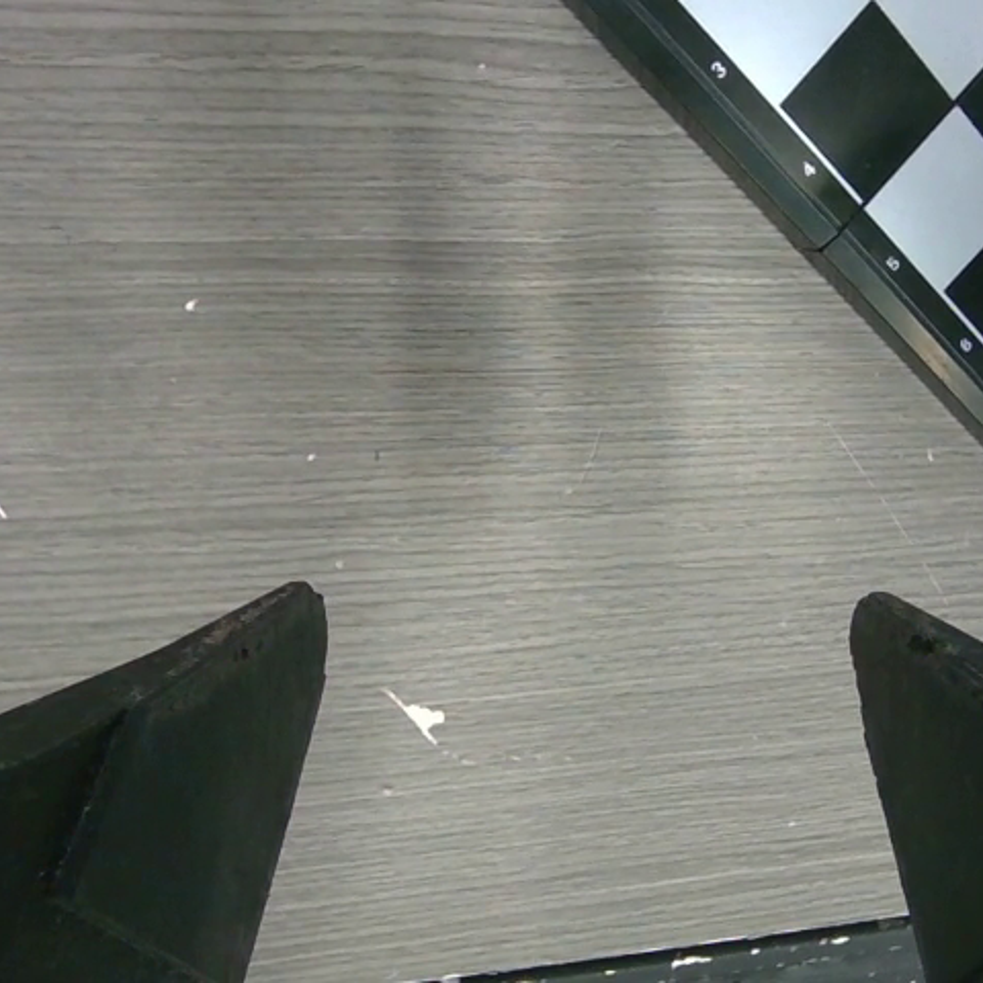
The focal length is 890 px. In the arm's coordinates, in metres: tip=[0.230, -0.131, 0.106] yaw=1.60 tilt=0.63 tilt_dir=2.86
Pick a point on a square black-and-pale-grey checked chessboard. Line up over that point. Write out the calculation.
Square black-and-pale-grey checked chessboard: pixel (981, 148)
Going straight down, the gripper lands at: (514, 469)
Offset right in the image ≈ 0.114 m
Offset up in the image ≈ 0.081 m
Image right, in the arm's axes = (cos(yaw), sin(yaw)) = (cos(1.60), sin(1.60)) = (-0.029, 1.000)
Image up, in the arm's axes = (-sin(yaw), cos(yaw)) = (-1.000, -0.029)
Move = offset right × image right + offset up × image up = 0.114 × (-0.029, 1.000) + 0.081 × (-1.000, -0.029) = (-0.084, 0.112) m
Goal = tip + move = (0.230, -0.131) + (-0.084, 0.112) = (0.146, -0.019) m
Distance to move = √((-0.084)² + 0.112²) = 0.140 m
Already lined up (within 0.02 m)? 0.140 ≥ 0.02, so no
